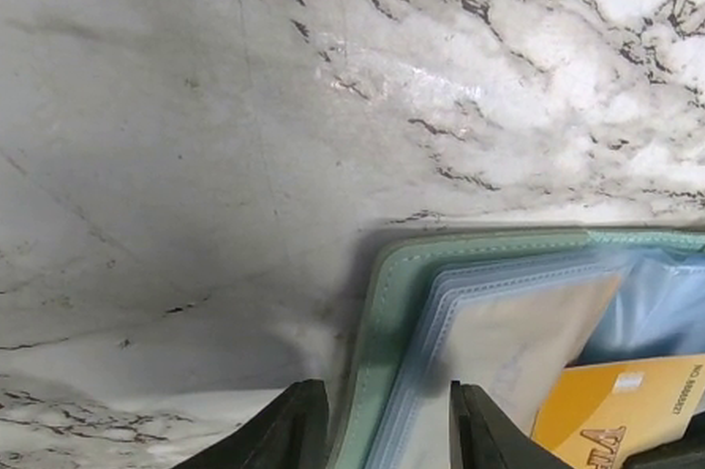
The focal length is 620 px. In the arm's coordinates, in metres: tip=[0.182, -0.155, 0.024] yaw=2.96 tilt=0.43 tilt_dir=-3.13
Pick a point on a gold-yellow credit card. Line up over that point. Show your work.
Gold-yellow credit card: pixel (607, 412)
Spot straight below the gripper: (376, 377)
Offset right in the image ≈ 0.074 m
Offset up in the image ≈ -0.045 m
Image right, in the arm's axes = (cos(yaw), sin(yaw)) = (cos(2.96), sin(2.96)) = (-0.984, 0.181)
Image up, in the arm's axes = (-sin(yaw), cos(yaw)) = (-0.181, -0.984)
Move = offset right × image right + offset up × image up = 0.074 × (-0.984, 0.181) + (-0.045) × (-0.181, -0.984) = (-0.065, 0.058) m
New position = tip + move = (0.182, -0.155) + (-0.065, 0.058) = (0.117, -0.097) m
Distance to move = √((-0.065)² + 0.058²) = 0.087 m
Lined up before moving (within 0.02 m)? 0.087 ≥ 0.02, so no
